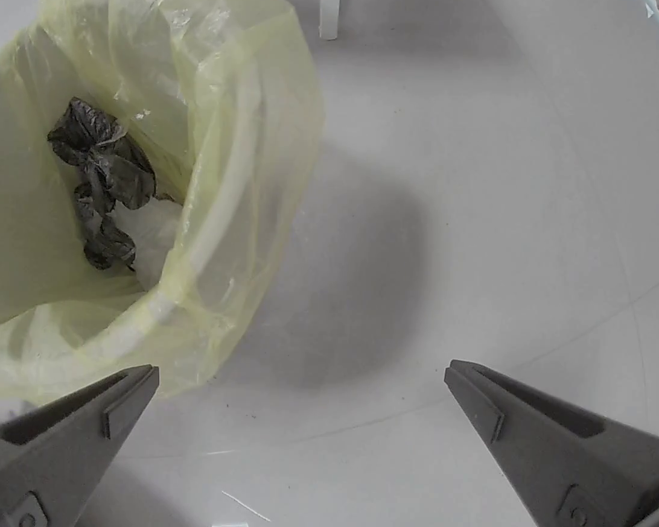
Prompt: How far do you reckon pixel column 160, row 462 is from pixel column 87, row 16?
a. 16.8 inches b. 8.9 inches
Response: a. 16.8 inches

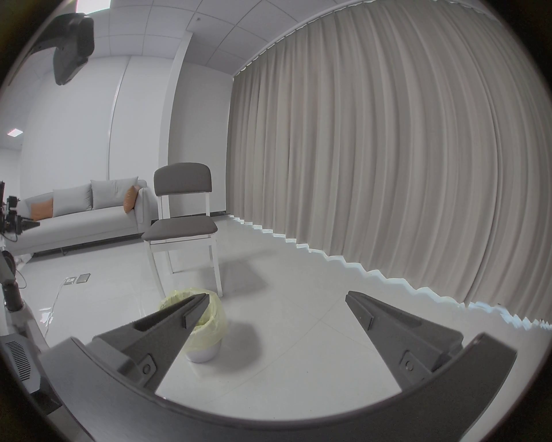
Prompt: How far do you reckon pixel column 310, row 209 is from pixel column 190, row 286?
a. 78.6 inches b. 191.4 inches c. 50.3 inches d. 122.6 inches
Response: c. 50.3 inches

